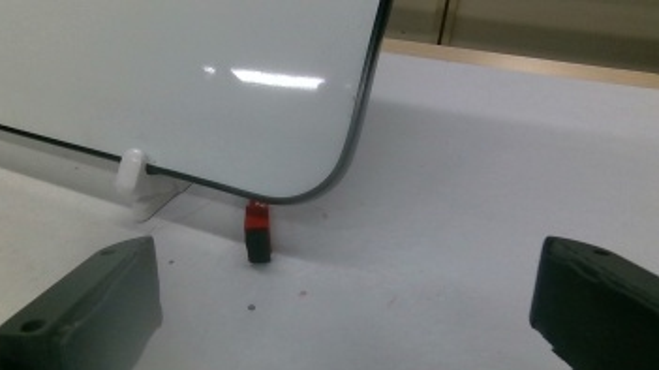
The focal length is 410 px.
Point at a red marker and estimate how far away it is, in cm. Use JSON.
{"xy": [258, 230], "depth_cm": 17.6}
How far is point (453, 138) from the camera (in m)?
0.256
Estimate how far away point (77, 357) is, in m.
0.060
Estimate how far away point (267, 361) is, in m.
0.150
